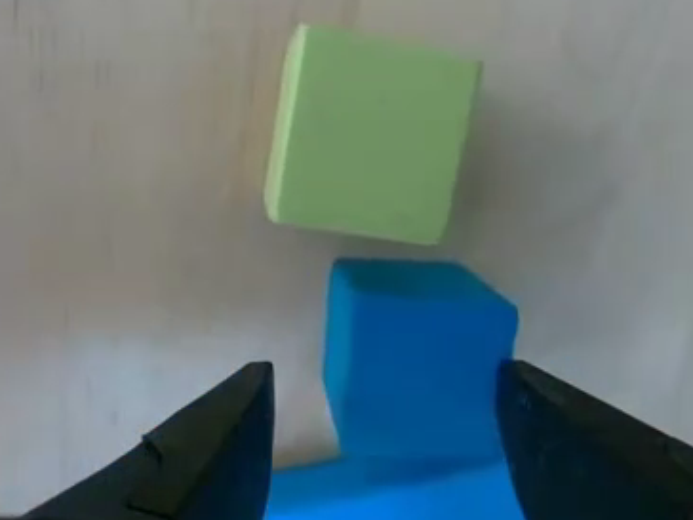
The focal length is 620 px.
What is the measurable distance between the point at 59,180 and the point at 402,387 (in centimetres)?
7.6

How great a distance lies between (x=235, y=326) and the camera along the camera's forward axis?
0.131m

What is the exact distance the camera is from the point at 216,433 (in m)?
0.075

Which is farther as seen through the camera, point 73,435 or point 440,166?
point 73,435

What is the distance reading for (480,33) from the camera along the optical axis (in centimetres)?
12.6

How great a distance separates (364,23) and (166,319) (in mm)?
72

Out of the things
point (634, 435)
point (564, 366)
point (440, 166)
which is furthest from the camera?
point (564, 366)

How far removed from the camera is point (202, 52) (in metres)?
0.118

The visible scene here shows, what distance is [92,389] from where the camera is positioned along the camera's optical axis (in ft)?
0.424

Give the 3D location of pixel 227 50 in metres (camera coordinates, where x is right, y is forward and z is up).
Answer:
(-0.023, 0.119, 0.040)

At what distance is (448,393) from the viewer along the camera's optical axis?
111mm

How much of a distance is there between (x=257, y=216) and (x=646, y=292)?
0.304 ft

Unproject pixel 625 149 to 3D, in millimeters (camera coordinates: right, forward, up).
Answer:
(61, 137, 24)

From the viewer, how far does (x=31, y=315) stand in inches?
4.87

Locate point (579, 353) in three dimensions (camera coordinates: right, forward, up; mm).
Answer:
(56, 147, -22)

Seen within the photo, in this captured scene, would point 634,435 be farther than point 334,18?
No

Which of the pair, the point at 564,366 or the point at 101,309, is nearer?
the point at 101,309

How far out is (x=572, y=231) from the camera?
0.458 feet

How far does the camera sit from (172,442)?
0.238 ft

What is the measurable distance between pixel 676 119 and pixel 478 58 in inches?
1.89

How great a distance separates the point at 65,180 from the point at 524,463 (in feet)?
0.320

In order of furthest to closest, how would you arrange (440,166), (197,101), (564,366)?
(564,366) > (197,101) > (440,166)

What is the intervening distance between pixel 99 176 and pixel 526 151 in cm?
8.8
